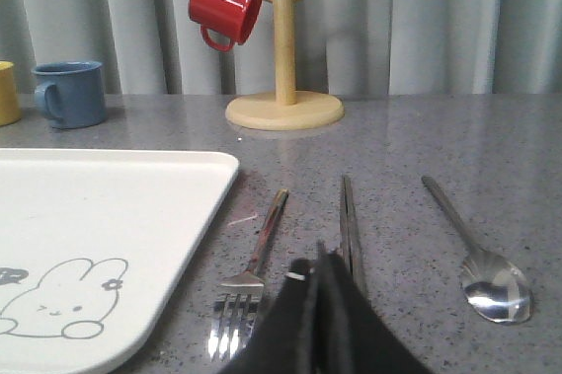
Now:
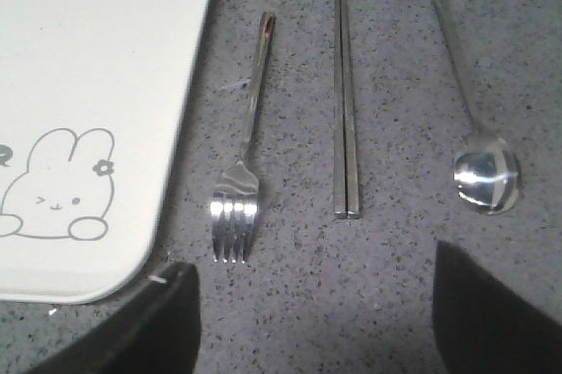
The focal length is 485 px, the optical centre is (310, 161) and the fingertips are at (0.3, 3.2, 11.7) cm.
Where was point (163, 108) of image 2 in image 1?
[179, 245]
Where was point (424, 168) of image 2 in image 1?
[432, 288]
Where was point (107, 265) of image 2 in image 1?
[93, 358]
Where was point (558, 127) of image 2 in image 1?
[560, 261]
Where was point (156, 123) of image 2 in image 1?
[170, 255]
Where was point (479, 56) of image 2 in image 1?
[472, 216]
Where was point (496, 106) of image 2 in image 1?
[495, 246]
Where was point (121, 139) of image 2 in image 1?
[135, 265]
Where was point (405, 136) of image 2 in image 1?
[410, 265]
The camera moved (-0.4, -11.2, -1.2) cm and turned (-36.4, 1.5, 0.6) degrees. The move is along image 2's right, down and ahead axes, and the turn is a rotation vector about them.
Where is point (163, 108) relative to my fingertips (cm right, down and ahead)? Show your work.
Match in image 1: (179, 245)
Lens distortion: small
Without the rotation = (179, 245) rotated by (36.4, -1.5, -0.6) degrees = (150, -81)
Parallax in y = -81 - 108 = -189 px
Pixels from centre = -81 - 161 = -242 px
Depth = (focal length * move down - pixels from centre * move ahead) / parallax = (485 * (-11.2) - (-242) * (-1.2)) / (-189) = (-5432 - 290.4) / (-189) = -5722.4 / (-189) = 30.3 cm
Right of the camera = (x - centre x) * depth / focal length = (163 - 310) * 30.3 / 485 = -9.2 cm
Down from the camera = (y - centre y) * depth / focal length = (108 - 161) * 30.3 / 485 = -3.3 cm
From the fingertips = (right, down, depth) - fingertips = (-9.2, -3.3, 30.3) - (0.3, 3.2, 11.7) = (-9.5, -6.5, 18.6) cm
Between the fingers? no
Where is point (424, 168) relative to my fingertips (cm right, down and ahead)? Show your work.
Match in image 1: (432, 288)
Lens distortion: small
Without the rotation = (432, 288) rotated by (36.4, -1.5, -0.6) degrees = (423, -33)
Parallax in y = -33 - 168 = -201 px
Pixels from centre = -33 - 161 = -194 px
Depth = (focal length * move down - pixels from centre * move ahead) / parallax = (485 * (-11.2) - (-194) * (-1.2)) / (-201) = (-5432 - 232.8) / (-201) = -5664.8 / (-201) = 28.2 cm
Right of the camera = (x - centre x) * depth / focal length = (424 - 310) * 28.2 / 485 = 6.6 cm
Down from the camera = (y - centre y) * depth / focal length = (168 - 161) * 28.2 / 485 = 0.4 cm
From the fingertips = (right, down, depth) - fingertips = (6.6, 0.4, 28.2) - (0.3, 3.2, 11.7) = (6.3, -2.8, 16.5) cm
Between the fingers? no
